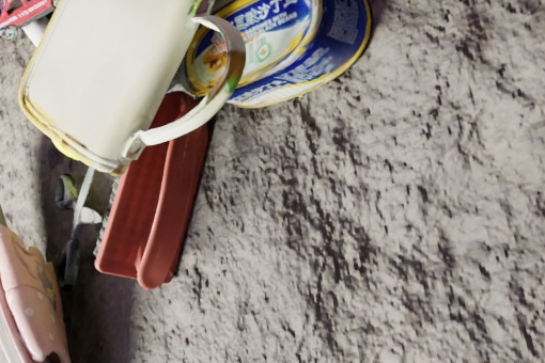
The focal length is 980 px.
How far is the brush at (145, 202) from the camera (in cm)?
73.6
